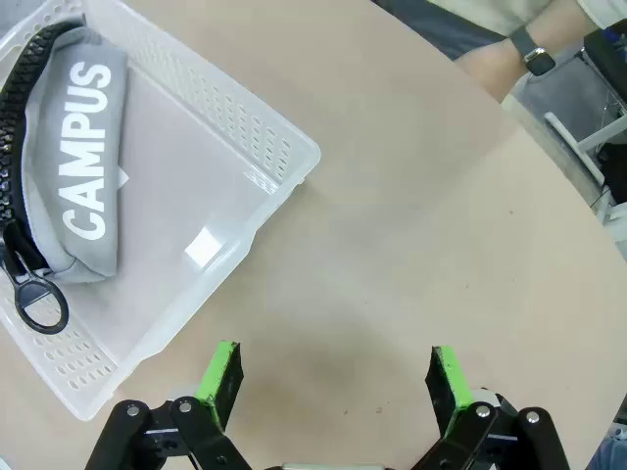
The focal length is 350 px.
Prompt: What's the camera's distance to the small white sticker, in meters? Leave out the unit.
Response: 0.257

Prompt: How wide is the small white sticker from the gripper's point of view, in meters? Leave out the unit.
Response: 0.024

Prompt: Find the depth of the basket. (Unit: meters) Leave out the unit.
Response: 0.211

